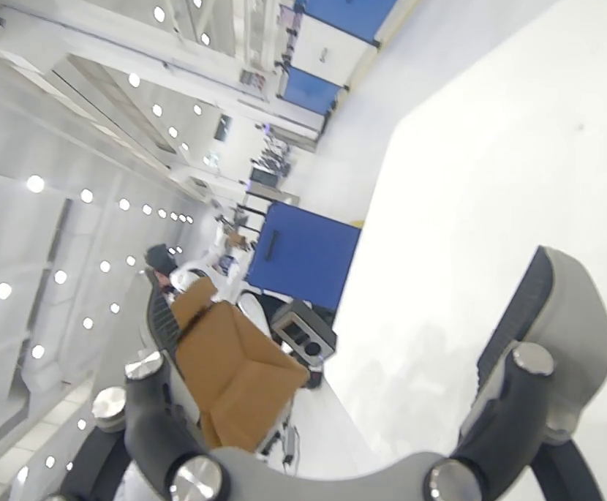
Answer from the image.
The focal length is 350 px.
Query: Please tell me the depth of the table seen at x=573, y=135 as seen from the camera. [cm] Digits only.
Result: 30.7
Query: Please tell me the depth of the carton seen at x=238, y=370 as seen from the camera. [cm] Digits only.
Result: 23.1
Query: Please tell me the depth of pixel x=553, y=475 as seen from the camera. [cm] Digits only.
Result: 7.1
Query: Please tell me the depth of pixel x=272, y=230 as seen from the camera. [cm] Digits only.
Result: 156.1
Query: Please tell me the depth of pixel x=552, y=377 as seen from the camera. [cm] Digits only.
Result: 6.7
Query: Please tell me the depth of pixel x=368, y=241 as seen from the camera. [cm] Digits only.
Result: 72.7
